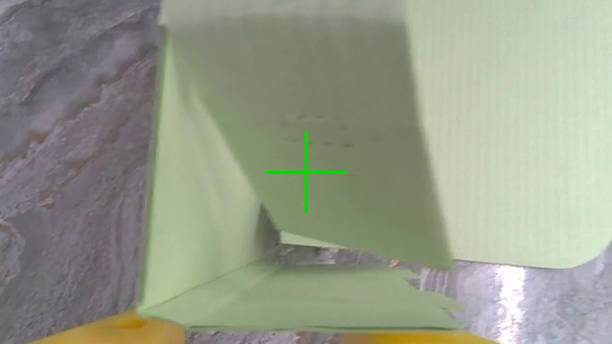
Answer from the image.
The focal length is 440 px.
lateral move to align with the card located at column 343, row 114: 1 cm to the right
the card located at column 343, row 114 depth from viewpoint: 6 cm
